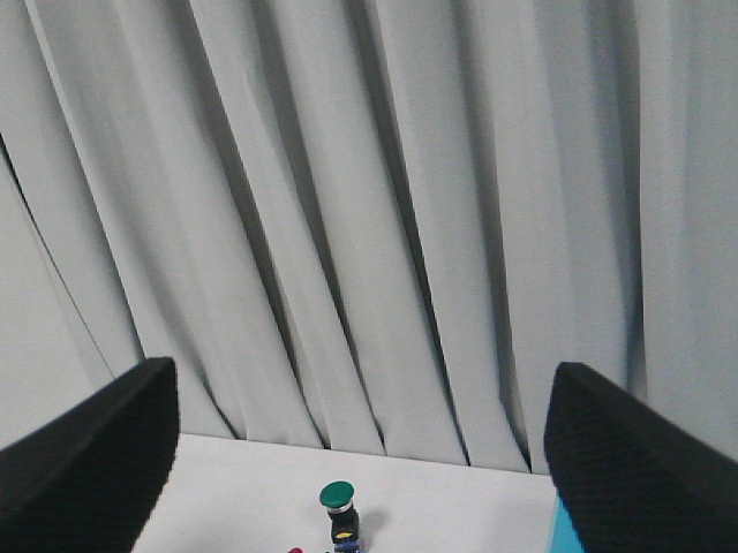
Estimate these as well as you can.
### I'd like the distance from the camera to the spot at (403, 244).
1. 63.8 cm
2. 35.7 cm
1. 63.8 cm

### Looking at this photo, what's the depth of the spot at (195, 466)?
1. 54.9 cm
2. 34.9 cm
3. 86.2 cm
3. 86.2 cm

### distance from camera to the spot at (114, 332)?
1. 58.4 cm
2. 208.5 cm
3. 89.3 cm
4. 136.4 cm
3. 89.3 cm

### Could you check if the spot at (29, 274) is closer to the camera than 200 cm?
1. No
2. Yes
2. Yes

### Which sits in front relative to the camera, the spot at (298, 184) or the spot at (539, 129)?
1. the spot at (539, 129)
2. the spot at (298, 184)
1. the spot at (539, 129)

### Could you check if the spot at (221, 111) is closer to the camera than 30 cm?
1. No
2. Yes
1. No

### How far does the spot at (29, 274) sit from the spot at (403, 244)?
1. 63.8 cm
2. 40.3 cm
1. 63.8 cm

